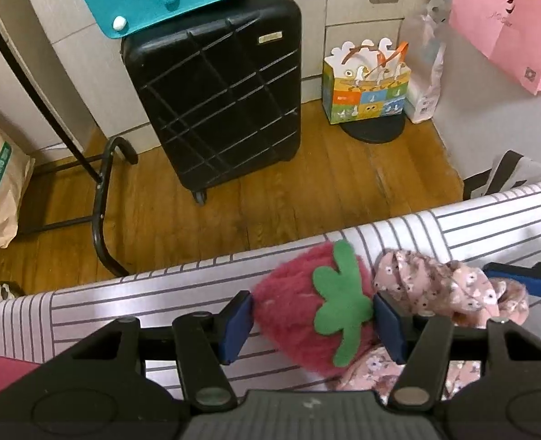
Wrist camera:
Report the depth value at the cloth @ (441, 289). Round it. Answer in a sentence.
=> Its depth is about 5 inches.
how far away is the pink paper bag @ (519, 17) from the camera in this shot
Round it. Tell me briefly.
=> Roughly 17 inches from the viewpoint.
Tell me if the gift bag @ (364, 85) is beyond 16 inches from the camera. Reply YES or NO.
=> YES
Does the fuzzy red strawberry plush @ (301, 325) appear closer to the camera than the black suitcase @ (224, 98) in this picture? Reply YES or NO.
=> YES
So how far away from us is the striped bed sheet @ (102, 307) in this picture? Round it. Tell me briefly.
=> Estimated at 7 inches.
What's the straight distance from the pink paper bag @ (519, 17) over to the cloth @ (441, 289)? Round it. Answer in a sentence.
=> I'd say 26 inches.
